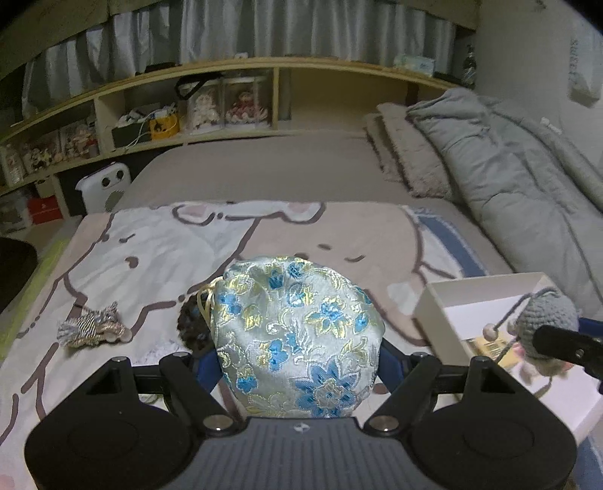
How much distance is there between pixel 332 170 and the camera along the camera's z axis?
2.449ft

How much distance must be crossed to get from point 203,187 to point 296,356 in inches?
23.89

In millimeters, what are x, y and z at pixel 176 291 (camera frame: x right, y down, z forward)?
(-173, 23, 363)

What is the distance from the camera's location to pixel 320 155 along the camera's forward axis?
2.688 ft

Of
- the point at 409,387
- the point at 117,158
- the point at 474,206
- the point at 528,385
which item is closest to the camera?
the point at 409,387

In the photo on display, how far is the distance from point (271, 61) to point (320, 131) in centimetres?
33.4

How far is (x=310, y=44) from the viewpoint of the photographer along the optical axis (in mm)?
936

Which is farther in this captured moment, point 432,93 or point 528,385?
point 432,93

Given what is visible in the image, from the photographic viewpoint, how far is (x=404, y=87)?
1044 millimetres

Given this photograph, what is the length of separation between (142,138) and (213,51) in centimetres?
50.0

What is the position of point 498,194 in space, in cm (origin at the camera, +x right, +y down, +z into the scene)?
(45.5, -18.5, 51.1)

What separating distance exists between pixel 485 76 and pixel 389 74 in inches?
24.97

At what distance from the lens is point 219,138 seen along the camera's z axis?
920mm

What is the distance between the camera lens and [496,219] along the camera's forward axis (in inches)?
19.80

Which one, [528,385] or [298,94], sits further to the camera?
[298,94]

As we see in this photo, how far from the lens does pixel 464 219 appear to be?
61.5 cm

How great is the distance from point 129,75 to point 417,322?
1450 millimetres

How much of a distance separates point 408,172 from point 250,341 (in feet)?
2.373

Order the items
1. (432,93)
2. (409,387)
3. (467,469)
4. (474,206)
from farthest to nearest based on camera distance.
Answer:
1. (432,93)
2. (474,206)
3. (409,387)
4. (467,469)

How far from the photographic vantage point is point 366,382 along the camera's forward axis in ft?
0.380

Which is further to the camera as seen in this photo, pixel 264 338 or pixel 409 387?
pixel 264 338

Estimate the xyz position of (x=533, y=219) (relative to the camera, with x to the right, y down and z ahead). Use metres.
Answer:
(0.491, -0.117, 0.432)

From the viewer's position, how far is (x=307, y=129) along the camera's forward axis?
979mm
